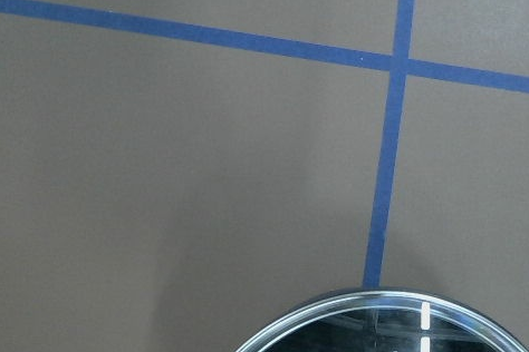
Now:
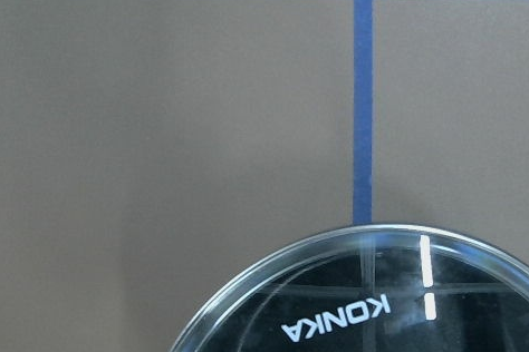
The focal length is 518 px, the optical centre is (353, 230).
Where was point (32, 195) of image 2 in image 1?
[80, 209]
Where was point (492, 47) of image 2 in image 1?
[504, 132]
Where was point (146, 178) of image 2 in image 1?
[186, 207]
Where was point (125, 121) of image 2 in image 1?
[174, 154]
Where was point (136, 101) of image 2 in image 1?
[186, 138]
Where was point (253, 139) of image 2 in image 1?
[286, 185]
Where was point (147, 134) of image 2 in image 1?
[192, 168]
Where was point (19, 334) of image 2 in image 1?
[50, 333]
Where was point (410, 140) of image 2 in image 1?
[423, 204]
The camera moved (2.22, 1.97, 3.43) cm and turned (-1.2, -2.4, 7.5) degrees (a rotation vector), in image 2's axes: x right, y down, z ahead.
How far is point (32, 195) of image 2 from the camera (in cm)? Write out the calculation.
In image 1: (80, 209)
Lens distortion: small
With the camera's turn undone = (80, 209) rotated by (1.2, 2.4, -7.5) degrees = (106, 232)
Shift in x = 106 − 32 = 74 px
Pixels from centre = 106 − 353 = -247 px
Depth = (focal length × move right − pixels from centre × move ahead) ÷ shift = (518 × 2.22 − (-247) × 3.43) ÷ 74 = (1149.96 − (-847.21)) ÷ 74 = 1997.17 ÷ 74 = 27.0 cm
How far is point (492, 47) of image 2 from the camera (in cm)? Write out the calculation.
In image 1: (504, 132)
Lens distortion: small
With the camera's turn undone = (504, 132) rotated by (1.2, 2.4, -7.5) degrees = (513, 99)
Shift in y = 99 − 47 = 52 px
Pixels from centre = 99 − 230 = -131 px
Depth = (focal length × move down − pixels from centre × move ahead) ÷ shift = (518 × 1.97 − (-131) × 3.43) ÷ 52 = (1020.46 − (-449.33)) ÷ 52 = 1469.79 ÷ 52 = 28.3 cm
